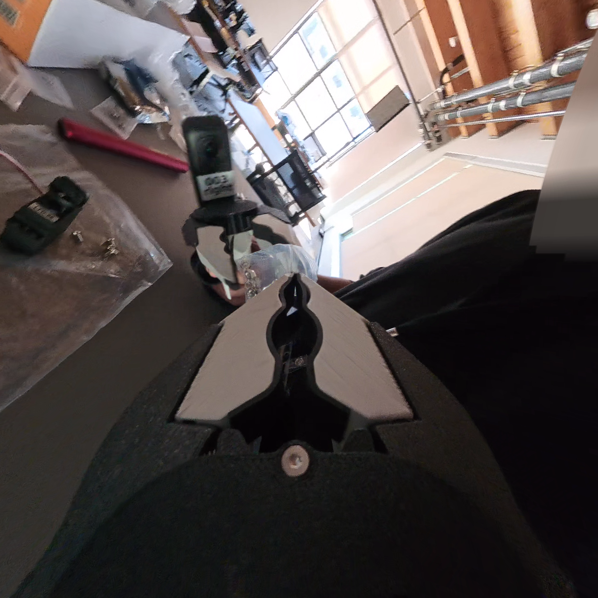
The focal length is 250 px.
In the comparison between pixel (577, 423) and the table located at (97, 372), the closer to the camera is pixel (577, 423).
The distance of pixel (212, 108) from the table located at (97, 372) is about 4.465 meters.
The distance separating pixel (577, 423) and pixel (323, 65) is roughly 6.589 meters.
Relative to the camera, pixel (63, 9) sits at a depth of 0.242 meters.
In camera coordinates, pixel (459, 6) has a depth of 3.033 meters.
The estimated depth of pixel (323, 65) from the camera is 4.861 meters.
Measured from the camera, pixel (206, 249) is 0.207 meters away.
